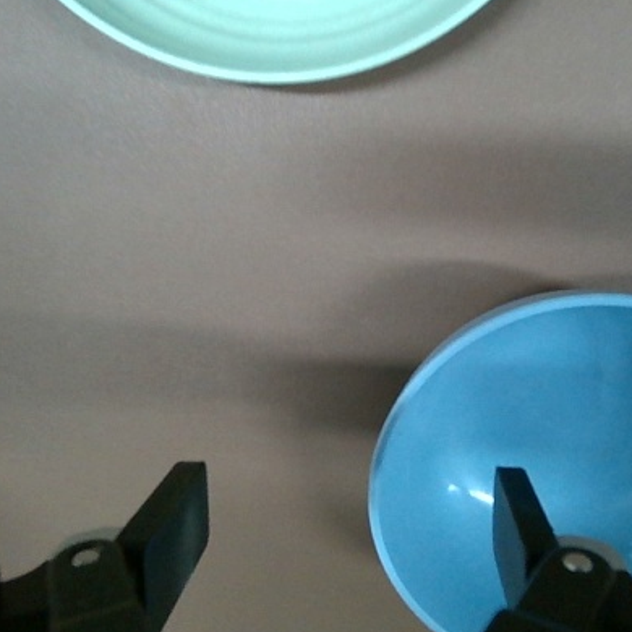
1. Along the gripper's pointing direction, would the green plate at column 352, row 41 lie beyond a 3 centimetres advance? True or false?
true
2. Teleop check: in the wrist view, should I jog up or down to line up with the green plate at column 352, row 41, and how far?
up: 13.3 centimetres
